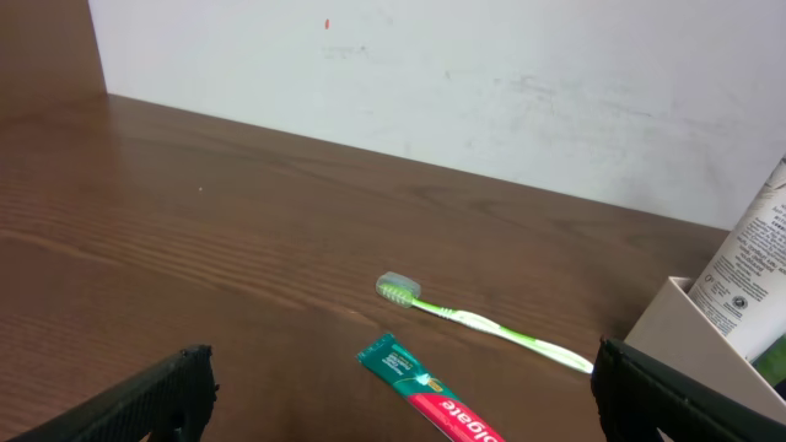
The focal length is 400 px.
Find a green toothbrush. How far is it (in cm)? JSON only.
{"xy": [397, 287], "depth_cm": 35.5}
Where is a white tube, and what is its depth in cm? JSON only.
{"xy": [738, 290], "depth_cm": 24.4}
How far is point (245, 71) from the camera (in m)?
0.597
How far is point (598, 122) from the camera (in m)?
0.556
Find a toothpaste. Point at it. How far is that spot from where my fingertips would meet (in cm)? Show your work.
Where the fingertips would meet: at (391, 362), depth ≈ 9.5 cm
Toothpaste: at (386, 357), depth ≈ 29.1 cm
Ahead = object depth − fingertip depth = 29.1 − 9.5 = 19.6 cm
Right of the fingertips ≈ -0.6 cm
Down from the fingertips ≈ 6.6 cm
Distance = √(ahead² + right² + down²) = √(19.6² + (-0.6)² + 6.6²) = 20.7 cm
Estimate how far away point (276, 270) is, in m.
0.363
